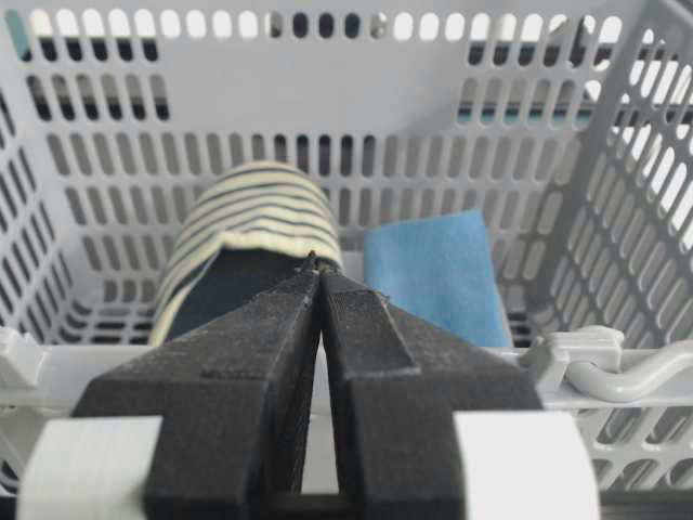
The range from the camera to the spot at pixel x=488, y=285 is 40.0 centimetres.
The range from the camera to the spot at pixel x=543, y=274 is 53.1 centimetres.
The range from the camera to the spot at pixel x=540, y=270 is 53.3 centimetres.
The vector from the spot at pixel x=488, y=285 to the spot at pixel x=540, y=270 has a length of 15.0 centimetres.
